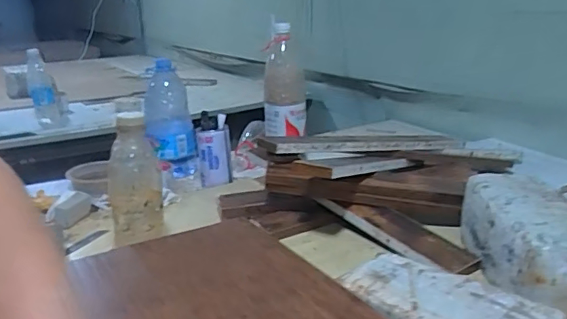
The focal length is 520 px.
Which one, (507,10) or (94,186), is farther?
(507,10)

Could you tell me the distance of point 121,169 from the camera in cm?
70.6

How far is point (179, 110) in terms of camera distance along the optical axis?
1.15 metres

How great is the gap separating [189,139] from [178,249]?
1.654 ft

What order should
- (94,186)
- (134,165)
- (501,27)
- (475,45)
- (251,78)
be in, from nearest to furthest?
(134,165), (94,186), (501,27), (475,45), (251,78)

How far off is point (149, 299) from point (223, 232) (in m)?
0.18

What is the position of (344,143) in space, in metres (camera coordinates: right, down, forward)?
(0.104, -0.027, 0.910)

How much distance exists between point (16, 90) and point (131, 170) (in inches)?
62.40

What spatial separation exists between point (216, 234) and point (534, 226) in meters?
0.38

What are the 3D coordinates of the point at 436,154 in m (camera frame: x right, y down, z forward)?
(0.295, -0.008, 1.026)

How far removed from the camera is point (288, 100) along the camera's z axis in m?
1.09

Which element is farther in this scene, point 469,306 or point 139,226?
point 139,226

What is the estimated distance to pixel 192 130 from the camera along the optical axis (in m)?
1.13

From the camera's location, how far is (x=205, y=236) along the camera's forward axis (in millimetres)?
683

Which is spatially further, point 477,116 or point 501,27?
point 501,27

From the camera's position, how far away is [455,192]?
815 mm

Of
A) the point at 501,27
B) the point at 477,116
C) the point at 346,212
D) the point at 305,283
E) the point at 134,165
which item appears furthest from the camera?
the point at 501,27

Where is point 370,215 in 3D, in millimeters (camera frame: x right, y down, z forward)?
(132, 86, 803)

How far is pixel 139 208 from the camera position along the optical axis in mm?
707

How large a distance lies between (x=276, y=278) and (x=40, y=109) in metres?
1.29

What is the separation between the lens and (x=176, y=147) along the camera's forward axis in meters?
1.11

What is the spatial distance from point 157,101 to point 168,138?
0.10 meters

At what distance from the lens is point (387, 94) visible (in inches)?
61.95
